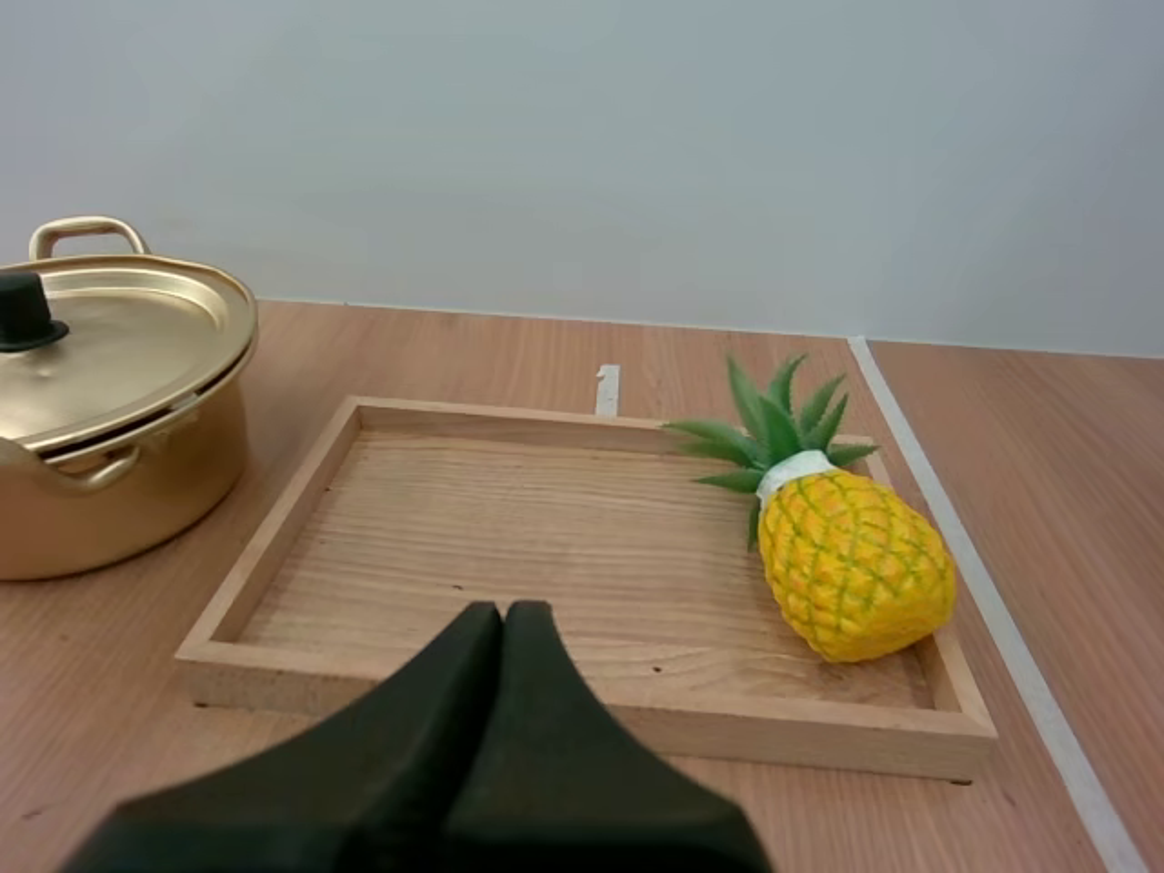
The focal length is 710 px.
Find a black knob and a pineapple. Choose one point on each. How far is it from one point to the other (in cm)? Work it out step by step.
Black knob: at (26, 319), depth ≈ 27.3 cm
Pineapple: at (859, 568), depth ≈ 22.2 cm
Offset in the image plane ≈ 31.8 cm
Depth offset = 27.3 - 22.2 = 5.1 cm
Total distance = √(offset in the image plane² + depth offset²) = √(31.8² + 5.1²) = 32.2 cm
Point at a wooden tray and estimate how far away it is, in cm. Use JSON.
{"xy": [422, 510], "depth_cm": 31.0}
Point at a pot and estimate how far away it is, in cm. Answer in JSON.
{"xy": [128, 350], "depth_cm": 28.5}
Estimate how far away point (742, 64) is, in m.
0.39
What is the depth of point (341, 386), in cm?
40.5
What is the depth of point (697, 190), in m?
0.43
